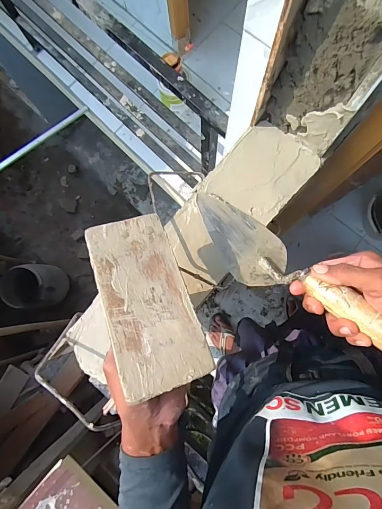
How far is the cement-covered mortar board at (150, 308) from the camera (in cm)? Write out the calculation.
Edges: (112, 222), (169, 391)
Real size: about 17.7 cm
Size in pixels = sqrt((169 - 112)^2 + (391 - 222)^2) = 178 px
Focal length: about 310 px
Depth = focal length * real size / size in pixels = 310 * 17.7 / 178 = 30.8 cm
